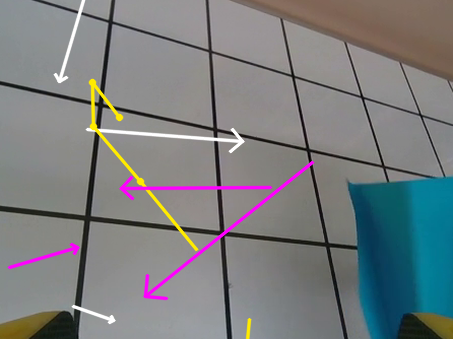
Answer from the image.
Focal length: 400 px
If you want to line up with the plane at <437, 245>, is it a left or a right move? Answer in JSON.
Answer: {"answer": "right"}
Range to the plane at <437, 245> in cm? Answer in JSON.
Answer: {"answer_cm": 20.9}
